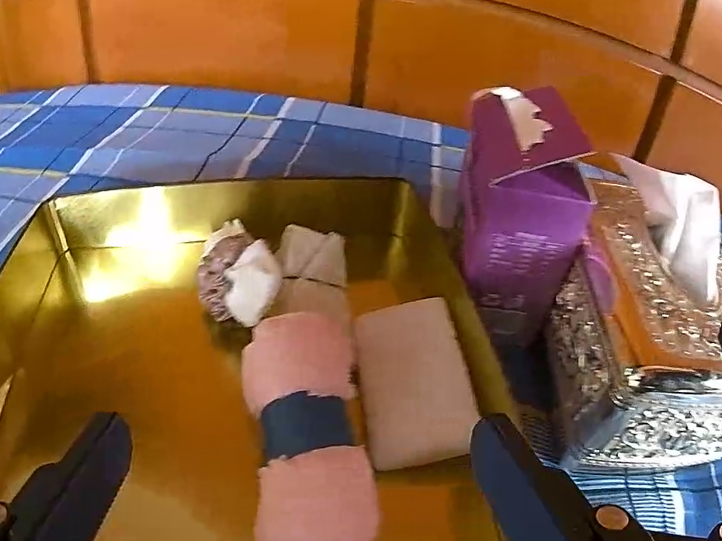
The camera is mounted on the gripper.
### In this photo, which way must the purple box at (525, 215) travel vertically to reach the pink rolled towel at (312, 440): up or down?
Down.

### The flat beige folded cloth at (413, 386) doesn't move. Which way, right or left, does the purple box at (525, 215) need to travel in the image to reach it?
Left.

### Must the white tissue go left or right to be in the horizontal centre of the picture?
Left.

